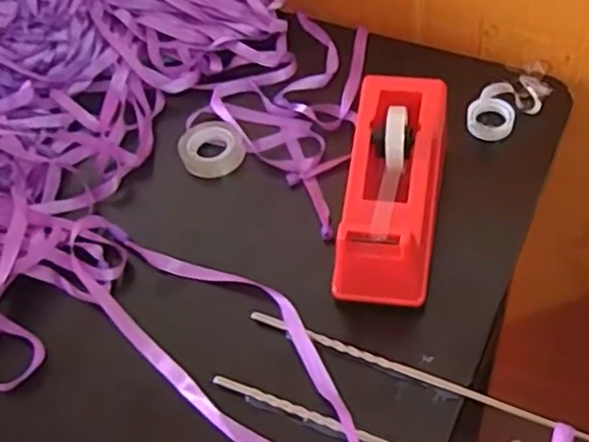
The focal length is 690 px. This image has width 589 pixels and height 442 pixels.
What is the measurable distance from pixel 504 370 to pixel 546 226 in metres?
0.23

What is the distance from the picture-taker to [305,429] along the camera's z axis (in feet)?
1.34

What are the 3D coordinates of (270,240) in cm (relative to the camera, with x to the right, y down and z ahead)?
(-1.6, 1.7, 56.4)

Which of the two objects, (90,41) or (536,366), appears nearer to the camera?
(90,41)

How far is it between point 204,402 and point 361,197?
160mm

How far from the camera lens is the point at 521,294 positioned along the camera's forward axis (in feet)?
2.70

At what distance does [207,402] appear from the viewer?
1.411 ft

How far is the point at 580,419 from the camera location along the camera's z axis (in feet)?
2.88

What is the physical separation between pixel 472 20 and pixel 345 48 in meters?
0.11

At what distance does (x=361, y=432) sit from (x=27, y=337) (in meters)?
0.23

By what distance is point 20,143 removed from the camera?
22.53 inches

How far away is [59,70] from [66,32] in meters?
0.03

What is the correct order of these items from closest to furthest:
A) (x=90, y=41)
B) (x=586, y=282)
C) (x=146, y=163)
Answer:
1. (x=146, y=163)
2. (x=90, y=41)
3. (x=586, y=282)

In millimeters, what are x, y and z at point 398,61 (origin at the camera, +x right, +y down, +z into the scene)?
(92, -134, 596)

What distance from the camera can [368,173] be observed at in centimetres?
44.9

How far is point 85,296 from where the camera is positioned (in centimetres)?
48.6

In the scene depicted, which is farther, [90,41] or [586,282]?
[586,282]

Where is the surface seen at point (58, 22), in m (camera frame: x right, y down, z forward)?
(-0.187, -0.160, 0.620)

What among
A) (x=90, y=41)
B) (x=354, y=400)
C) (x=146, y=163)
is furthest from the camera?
(x=90, y=41)

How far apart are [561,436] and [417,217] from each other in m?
0.16

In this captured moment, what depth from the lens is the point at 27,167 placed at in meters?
0.56

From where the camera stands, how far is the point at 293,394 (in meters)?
0.42

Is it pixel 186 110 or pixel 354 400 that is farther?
pixel 186 110
